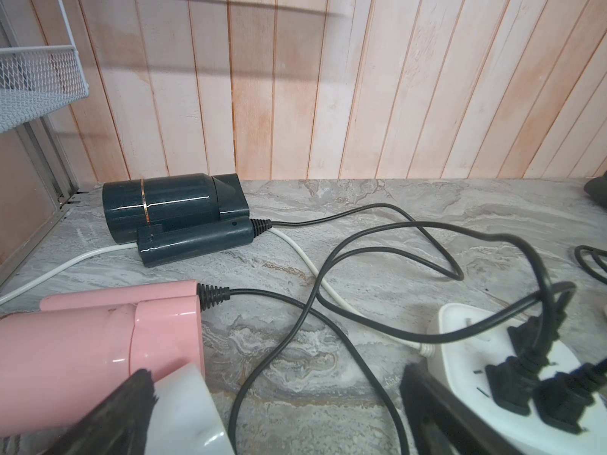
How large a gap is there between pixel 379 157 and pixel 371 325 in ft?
1.151

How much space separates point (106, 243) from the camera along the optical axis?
273 mm

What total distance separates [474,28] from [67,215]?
64.4 cm

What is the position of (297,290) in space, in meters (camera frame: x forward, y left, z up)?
(0.257, 0.007, -0.060)

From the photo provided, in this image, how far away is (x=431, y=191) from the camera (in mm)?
461

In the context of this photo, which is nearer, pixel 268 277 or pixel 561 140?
pixel 268 277

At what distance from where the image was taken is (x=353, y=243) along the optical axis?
32.8 cm

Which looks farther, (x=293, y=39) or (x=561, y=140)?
(x=561, y=140)

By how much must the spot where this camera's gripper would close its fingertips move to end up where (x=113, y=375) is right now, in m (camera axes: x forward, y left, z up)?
(0.035, 0.095, -0.024)

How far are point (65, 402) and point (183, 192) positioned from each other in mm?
196

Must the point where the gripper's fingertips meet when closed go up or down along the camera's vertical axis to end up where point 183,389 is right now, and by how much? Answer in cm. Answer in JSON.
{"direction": "down", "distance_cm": 2.3}

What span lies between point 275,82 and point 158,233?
0.277 meters

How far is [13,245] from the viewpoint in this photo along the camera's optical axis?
0.867 feet

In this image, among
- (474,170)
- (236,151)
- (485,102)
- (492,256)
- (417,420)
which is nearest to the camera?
(417,420)

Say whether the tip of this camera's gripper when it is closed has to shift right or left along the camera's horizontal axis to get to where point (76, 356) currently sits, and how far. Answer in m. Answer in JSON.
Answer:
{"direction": "left", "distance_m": 0.114}

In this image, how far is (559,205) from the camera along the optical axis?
46.6cm

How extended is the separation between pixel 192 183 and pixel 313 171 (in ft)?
0.821

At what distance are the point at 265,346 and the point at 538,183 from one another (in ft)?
1.946

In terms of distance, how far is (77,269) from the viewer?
238 millimetres

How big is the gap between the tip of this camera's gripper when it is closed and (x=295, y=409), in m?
0.106

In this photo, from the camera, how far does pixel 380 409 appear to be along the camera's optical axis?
0.605 feet

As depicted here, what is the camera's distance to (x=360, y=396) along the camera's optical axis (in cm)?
18.9

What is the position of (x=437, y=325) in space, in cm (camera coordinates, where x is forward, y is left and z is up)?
(21.6, -10.6, -7.4)

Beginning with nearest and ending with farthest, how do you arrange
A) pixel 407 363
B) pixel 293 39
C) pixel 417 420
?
pixel 417 420 < pixel 407 363 < pixel 293 39

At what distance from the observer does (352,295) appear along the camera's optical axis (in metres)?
0.262

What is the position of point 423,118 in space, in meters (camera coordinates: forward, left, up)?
(0.487, -0.211, 0.183)

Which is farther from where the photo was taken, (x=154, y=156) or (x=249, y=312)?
(x=154, y=156)
